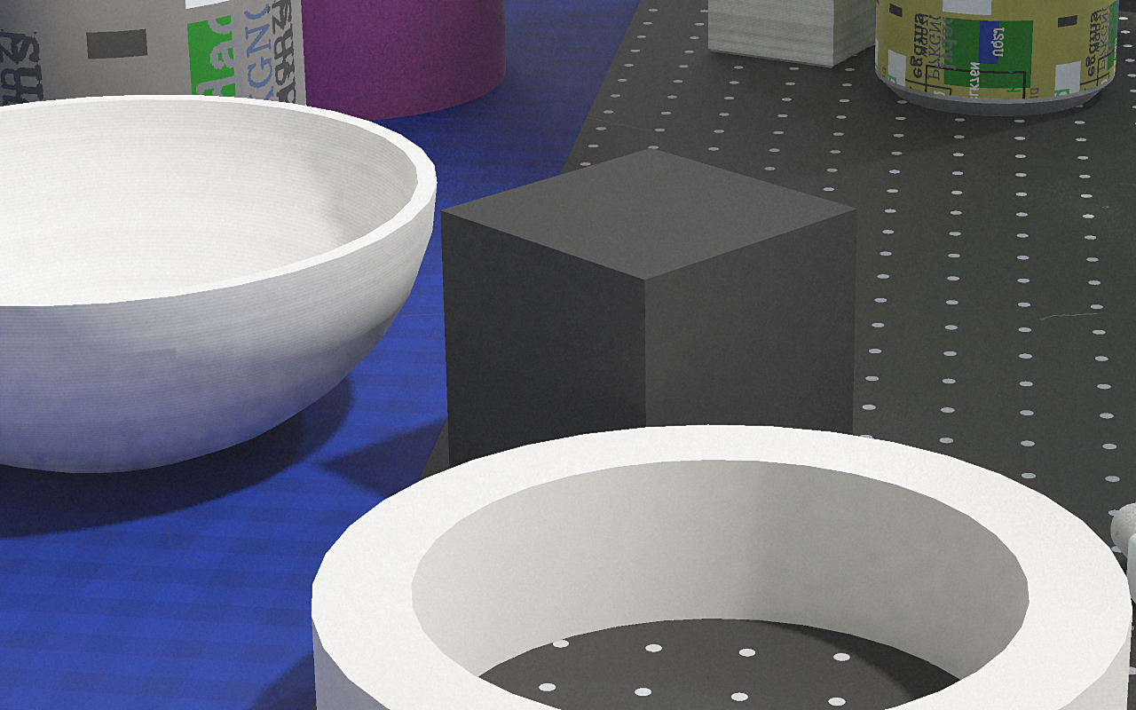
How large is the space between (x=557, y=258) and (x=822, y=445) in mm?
48

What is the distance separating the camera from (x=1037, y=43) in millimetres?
614

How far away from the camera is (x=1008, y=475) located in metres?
0.444

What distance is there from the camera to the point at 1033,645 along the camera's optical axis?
338 mm

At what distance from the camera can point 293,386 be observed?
17.19 inches

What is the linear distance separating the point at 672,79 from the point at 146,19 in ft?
0.539

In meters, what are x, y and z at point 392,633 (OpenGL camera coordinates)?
(-0.021, -0.033, -0.344)

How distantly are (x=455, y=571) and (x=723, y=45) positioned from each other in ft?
1.049

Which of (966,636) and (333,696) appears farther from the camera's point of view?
(966,636)

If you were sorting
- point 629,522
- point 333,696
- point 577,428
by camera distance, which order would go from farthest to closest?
point 577,428 → point 629,522 → point 333,696

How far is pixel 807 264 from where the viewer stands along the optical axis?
0.423 meters

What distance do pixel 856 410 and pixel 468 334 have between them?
7.3cm

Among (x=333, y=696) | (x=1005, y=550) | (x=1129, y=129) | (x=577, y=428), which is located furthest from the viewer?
(x=1129, y=129)

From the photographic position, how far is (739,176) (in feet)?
1.454

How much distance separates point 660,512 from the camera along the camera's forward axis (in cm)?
39.3

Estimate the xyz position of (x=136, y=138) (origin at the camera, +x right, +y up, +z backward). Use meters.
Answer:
(-0.076, 0.038, -0.509)

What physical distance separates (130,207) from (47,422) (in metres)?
0.093

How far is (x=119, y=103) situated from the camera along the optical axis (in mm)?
508

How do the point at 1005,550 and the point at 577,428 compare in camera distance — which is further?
the point at 577,428

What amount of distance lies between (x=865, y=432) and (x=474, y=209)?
0.077 metres

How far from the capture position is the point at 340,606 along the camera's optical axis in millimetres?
351

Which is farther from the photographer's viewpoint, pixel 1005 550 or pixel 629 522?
pixel 629 522

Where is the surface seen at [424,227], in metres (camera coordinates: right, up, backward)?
(-0.022, 0.020, -0.451)
